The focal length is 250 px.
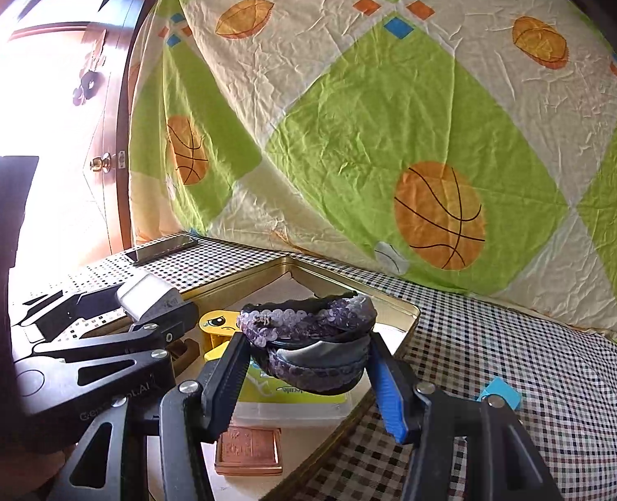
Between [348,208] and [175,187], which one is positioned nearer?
[348,208]

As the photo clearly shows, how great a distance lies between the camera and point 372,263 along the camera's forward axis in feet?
1.43

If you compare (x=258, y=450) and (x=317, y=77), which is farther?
(x=317, y=77)

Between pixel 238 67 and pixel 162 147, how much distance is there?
277mm

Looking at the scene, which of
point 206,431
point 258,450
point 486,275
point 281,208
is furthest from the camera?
point 281,208

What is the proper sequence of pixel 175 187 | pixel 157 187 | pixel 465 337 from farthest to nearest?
1. pixel 157 187
2. pixel 175 187
3. pixel 465 337

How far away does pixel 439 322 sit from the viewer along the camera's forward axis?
0.31m

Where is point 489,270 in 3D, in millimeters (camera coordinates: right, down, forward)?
(286, 25, 326)

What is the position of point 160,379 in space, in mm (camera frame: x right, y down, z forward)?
(-60, 50, 79)

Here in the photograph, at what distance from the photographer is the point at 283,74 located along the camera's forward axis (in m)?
0.36

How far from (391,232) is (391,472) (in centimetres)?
32.7

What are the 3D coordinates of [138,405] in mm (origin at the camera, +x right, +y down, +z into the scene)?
(-58, 51, 60)

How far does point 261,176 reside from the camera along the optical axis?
1.508 feet

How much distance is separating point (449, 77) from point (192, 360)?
485mm

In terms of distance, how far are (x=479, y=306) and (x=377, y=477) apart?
0.34 metres

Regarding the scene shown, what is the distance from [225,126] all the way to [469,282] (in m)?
0.53

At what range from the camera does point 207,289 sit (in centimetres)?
25.8

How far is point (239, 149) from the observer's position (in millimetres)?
453

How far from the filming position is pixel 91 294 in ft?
0.42

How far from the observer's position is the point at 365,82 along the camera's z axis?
319 mm

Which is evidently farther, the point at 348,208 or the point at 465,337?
the point at 348,208

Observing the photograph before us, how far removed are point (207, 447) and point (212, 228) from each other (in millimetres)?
449

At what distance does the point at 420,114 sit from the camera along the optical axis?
1.001 feet
